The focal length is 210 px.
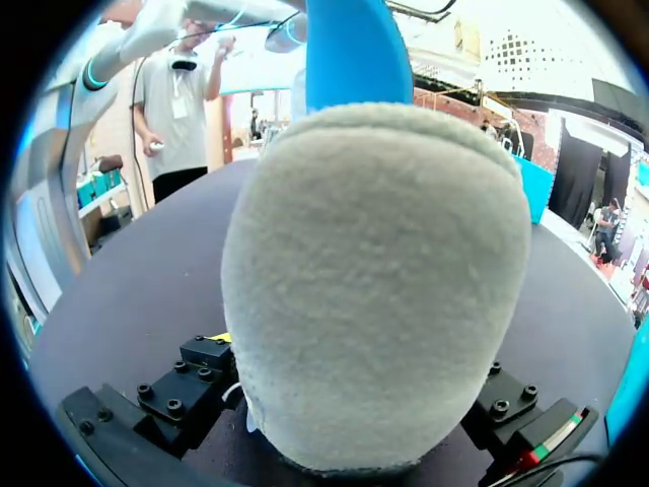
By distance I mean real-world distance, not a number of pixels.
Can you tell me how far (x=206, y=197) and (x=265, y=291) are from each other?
1.438ft

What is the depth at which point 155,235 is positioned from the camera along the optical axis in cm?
23.4

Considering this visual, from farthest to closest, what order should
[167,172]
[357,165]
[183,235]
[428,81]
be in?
[428,81] > [167,172] > [183,235] > [357,165]

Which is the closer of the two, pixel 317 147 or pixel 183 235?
pixel 317 147

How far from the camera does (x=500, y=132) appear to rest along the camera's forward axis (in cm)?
366.2

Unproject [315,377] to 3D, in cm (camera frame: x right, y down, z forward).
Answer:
(-0.5, 2.7, 3.9)

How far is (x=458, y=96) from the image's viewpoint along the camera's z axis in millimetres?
4289

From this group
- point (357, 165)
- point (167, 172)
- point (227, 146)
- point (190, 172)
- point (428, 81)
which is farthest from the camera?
point (428, 81)

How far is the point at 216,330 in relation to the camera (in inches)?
4.97

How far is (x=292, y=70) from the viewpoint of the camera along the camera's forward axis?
3.404 feet

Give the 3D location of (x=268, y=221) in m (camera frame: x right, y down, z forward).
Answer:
(-0.013, -0.005, 0.039)

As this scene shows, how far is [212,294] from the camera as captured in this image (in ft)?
0.510

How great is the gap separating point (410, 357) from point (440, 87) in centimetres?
711.6

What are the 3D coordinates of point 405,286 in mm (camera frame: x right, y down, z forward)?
(12, 7, 36)

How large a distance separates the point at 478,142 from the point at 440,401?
0.197 feet

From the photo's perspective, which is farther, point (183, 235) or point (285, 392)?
point (183, 235)

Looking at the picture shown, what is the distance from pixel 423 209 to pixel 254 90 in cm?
160.8

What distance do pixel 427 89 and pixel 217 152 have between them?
5.849 metres

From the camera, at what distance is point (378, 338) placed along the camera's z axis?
37 mm

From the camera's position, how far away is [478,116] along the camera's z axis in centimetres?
427.1

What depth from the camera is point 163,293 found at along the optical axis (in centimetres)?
14.7
